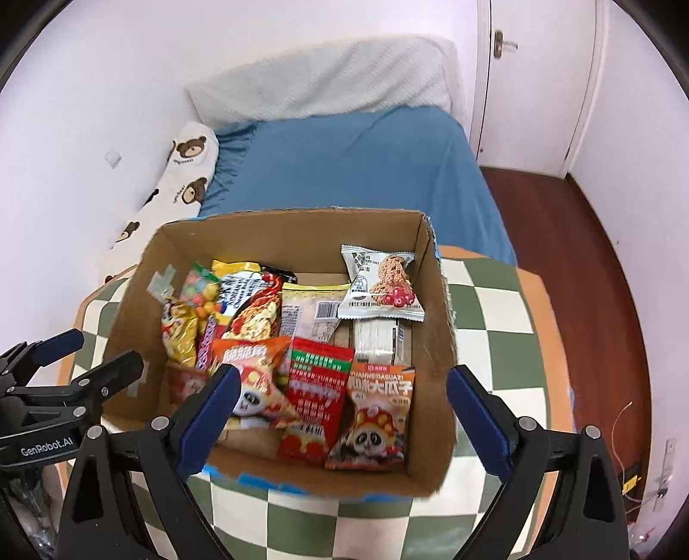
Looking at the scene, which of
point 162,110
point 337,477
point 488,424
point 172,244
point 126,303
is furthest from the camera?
point 162,110

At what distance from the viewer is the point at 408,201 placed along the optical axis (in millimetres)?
826

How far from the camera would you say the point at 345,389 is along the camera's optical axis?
0.23 metres

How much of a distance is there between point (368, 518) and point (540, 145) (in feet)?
6.93

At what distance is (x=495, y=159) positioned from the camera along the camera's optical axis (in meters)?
1.47

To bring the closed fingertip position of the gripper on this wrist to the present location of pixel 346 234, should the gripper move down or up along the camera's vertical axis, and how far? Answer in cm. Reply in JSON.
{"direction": "up", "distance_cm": 9.8}

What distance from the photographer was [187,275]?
0.35m

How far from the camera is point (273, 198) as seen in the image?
0.96 metres

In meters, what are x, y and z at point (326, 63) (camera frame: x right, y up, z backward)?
(-0.090, 1.180, -1.002)

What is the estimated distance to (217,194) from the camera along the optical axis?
1.05 m

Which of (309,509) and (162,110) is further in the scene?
(162,110)

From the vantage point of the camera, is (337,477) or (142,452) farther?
(337,477)

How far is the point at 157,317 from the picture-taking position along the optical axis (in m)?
0.29

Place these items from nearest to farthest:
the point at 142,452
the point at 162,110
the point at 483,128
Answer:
the point at 142,452
the point at 162,110
the point at 483,128

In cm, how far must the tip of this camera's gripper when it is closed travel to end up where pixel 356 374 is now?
13.3

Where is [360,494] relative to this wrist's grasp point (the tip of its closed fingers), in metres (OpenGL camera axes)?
(0.010, -0.097, -0.008)

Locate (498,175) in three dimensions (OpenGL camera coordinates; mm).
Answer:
(1060, 796, -1479)

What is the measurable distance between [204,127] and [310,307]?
1460mm

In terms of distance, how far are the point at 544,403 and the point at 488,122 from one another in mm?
1694

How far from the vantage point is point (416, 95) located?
1112 millimetres

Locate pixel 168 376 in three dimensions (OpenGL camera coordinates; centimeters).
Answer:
(-21.0, -10.2, -25.8)

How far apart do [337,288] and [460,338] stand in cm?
15.4

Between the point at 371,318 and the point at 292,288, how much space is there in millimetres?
101

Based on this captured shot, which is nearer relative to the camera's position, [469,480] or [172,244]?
[469,480]

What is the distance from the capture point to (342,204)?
88.0 centimetres

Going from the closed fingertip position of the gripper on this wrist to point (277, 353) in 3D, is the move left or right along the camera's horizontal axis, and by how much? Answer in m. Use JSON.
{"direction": "left", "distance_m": 0.064}

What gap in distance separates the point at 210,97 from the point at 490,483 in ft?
6.28
